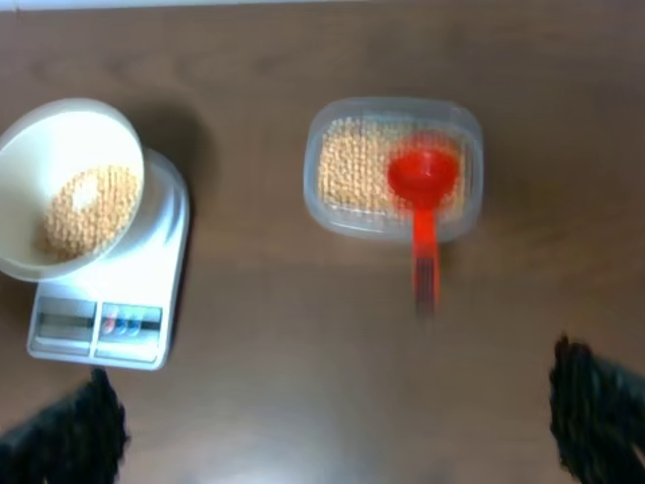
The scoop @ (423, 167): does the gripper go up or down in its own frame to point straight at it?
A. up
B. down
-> B. down
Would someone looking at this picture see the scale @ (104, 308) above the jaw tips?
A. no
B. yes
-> B. yes
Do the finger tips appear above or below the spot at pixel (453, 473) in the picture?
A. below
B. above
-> B. above
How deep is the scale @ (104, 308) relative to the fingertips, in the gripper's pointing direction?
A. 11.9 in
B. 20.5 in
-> A. 11.9 in
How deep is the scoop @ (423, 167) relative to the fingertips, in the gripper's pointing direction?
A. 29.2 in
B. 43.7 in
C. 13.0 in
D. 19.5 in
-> C. 13.0 in
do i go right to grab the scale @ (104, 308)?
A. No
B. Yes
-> A. No
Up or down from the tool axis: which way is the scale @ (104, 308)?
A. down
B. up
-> A. down
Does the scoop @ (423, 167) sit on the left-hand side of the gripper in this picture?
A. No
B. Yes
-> A. No
